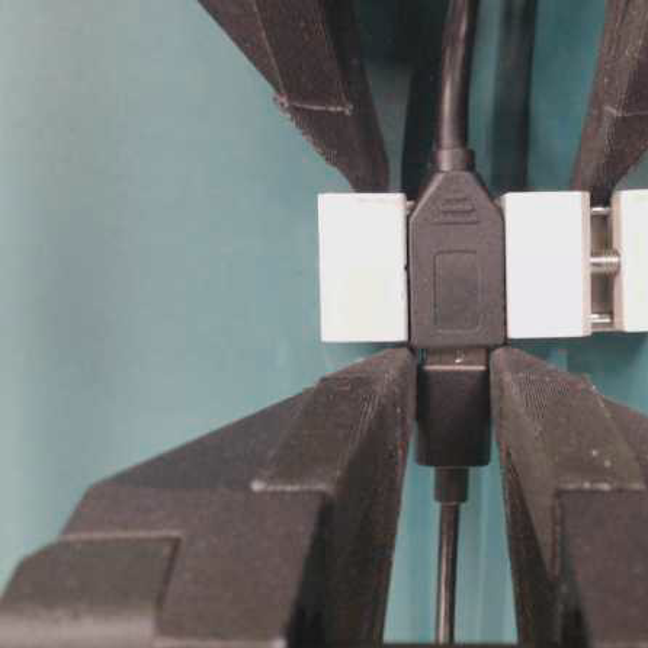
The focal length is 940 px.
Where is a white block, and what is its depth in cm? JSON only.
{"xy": [363, 225], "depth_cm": 14.0}
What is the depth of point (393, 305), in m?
0.14
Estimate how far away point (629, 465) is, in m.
0.10
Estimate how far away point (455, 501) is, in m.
0.15
